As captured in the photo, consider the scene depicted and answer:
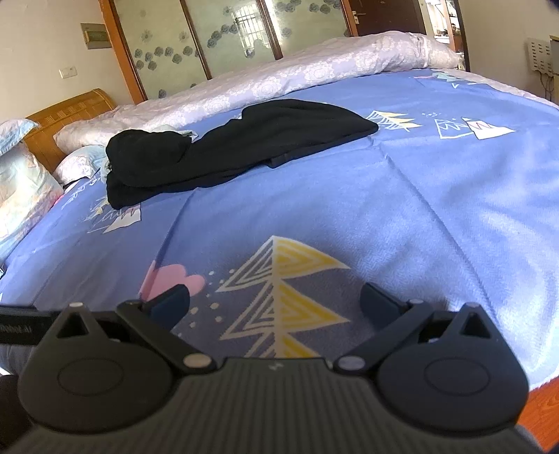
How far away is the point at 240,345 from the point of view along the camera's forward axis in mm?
136

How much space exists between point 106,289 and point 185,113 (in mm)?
822

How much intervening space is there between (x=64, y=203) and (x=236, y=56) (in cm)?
189.4

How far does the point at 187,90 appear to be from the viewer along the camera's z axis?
146.9 centimetres

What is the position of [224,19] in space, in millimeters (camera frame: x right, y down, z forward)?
(-425, -1764, 1669)

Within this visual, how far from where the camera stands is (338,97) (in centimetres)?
60.1

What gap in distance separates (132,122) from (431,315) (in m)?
1.369

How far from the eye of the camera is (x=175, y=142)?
17.19 inches

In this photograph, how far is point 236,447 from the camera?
3.2cm

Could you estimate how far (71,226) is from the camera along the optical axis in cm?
44.4

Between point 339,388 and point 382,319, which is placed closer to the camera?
point 339,388

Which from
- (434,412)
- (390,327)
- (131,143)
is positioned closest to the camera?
(434,412)

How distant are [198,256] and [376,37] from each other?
1128 millimetres

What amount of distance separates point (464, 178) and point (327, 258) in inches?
6.63

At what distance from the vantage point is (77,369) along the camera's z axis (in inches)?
1.67

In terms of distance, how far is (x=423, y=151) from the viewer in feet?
0.889

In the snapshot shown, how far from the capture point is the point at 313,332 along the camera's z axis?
0.132 meters

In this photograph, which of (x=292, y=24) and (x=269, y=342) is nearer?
(x=269, y=342)

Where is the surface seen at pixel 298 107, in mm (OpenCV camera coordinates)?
(36, -178, 363)

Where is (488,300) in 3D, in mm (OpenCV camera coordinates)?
(123, 43, 107)

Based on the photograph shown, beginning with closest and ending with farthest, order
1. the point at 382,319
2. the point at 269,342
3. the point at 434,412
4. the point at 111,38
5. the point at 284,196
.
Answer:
the point at 434,412, the point at 382,319, the point at 269,342, the point at 284,196, the point at 111,38

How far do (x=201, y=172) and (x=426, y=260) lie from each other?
0.298 m

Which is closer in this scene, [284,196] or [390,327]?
[390,327]
